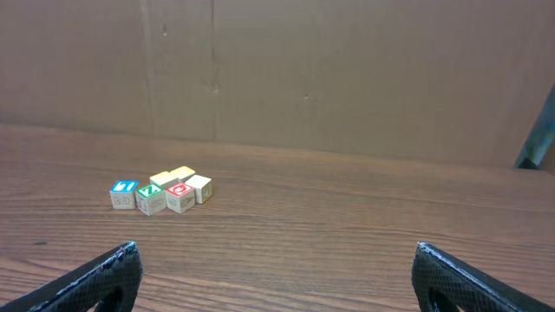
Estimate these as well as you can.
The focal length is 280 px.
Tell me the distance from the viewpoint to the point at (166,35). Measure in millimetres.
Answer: In this image, the depth of the point at (166,35) is roughly 559 mm.
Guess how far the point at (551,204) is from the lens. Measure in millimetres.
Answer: The point at (551,204) appears at a camera distance of 480 mm.
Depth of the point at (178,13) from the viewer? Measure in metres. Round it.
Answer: Relative to the camera, the point at (178,13) sits at a depth of 0.54 m.
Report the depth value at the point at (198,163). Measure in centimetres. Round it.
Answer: The point at (198,163) appears at a camera distance of 55 cm.
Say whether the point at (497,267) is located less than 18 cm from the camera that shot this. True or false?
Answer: False
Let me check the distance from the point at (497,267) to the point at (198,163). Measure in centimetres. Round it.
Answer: The distance from the point at (497,267) to the point at (198,163) is 48 cm.
